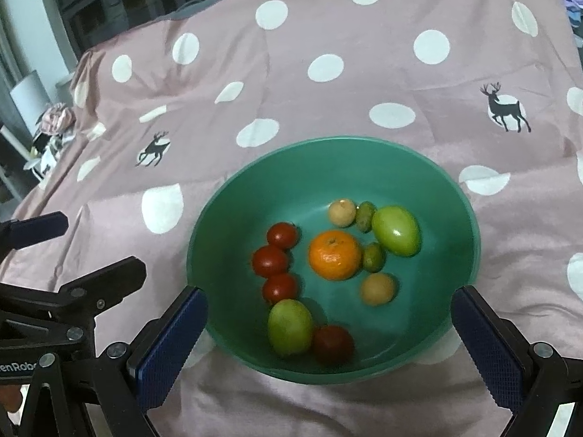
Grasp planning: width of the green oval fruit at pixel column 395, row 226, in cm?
3.8 centimeters

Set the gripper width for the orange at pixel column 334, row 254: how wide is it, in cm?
4.3 centimeters

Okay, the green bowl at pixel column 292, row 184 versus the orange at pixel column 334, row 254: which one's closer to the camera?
the orange

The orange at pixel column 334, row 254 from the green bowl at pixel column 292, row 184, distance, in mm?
88 millimeters

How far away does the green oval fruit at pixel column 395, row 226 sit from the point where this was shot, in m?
0.244 meters

